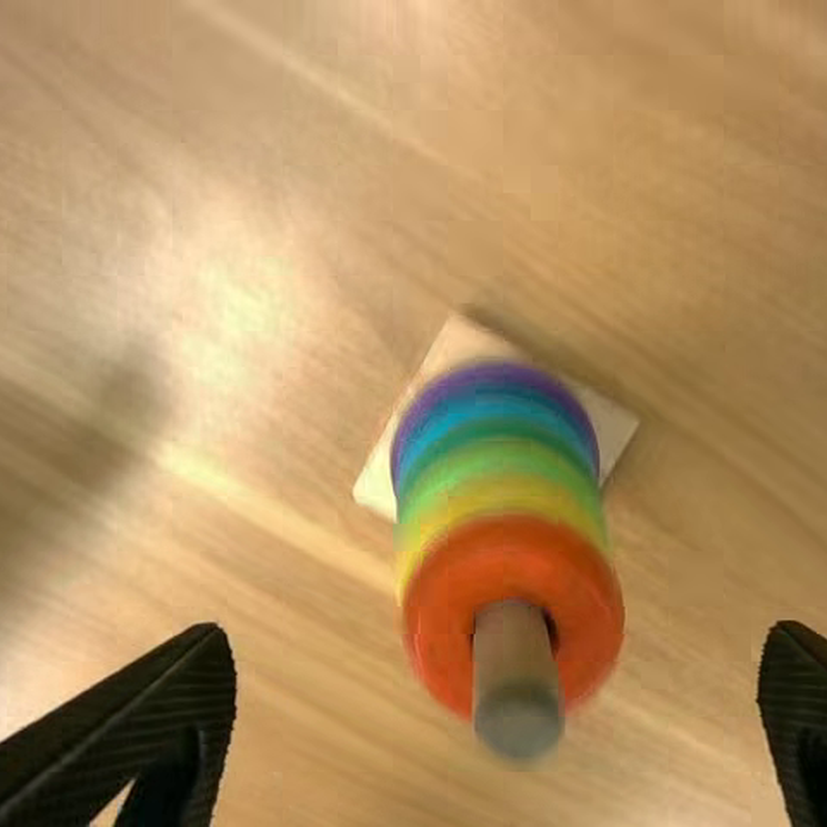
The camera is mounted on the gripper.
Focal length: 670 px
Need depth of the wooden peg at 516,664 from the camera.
11.0 centimetres.

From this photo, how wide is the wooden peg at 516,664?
1.3 centimetres.

